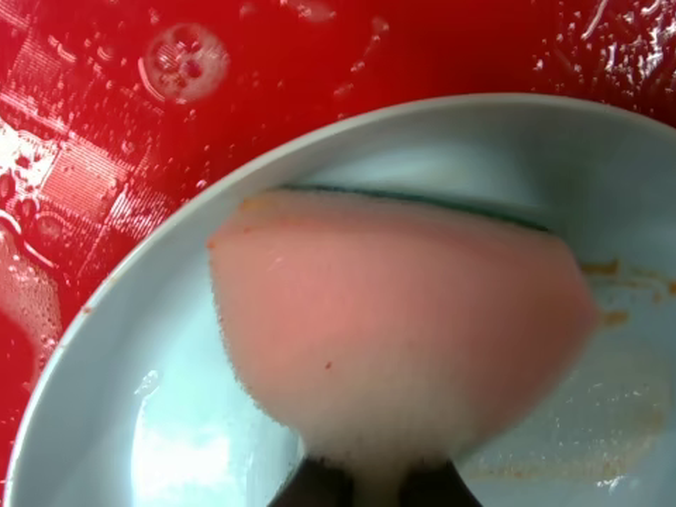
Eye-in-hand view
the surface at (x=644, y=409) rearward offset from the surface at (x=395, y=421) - 45 millimeters
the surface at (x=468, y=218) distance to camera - 86 millimeters
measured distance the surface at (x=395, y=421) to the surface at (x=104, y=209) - 67 millimeters
